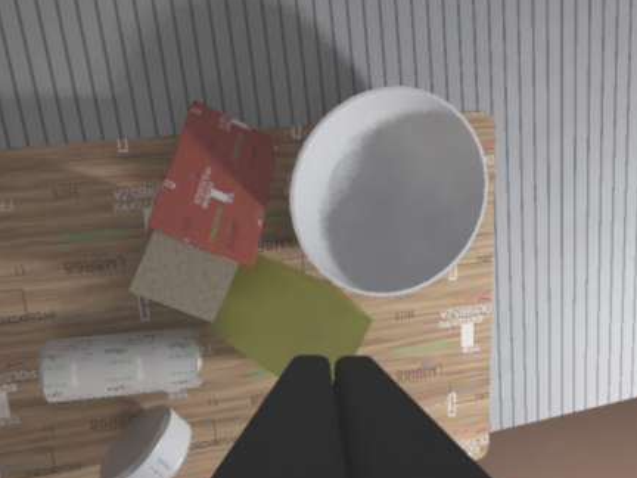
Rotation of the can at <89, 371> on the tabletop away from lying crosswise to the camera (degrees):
0
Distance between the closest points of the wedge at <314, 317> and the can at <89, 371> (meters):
0.012
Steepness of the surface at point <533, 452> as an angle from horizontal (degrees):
90
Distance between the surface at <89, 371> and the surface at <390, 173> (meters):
0.321
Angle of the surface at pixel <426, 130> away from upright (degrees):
33
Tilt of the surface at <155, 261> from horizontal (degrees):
0
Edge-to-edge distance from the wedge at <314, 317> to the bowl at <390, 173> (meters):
0.010
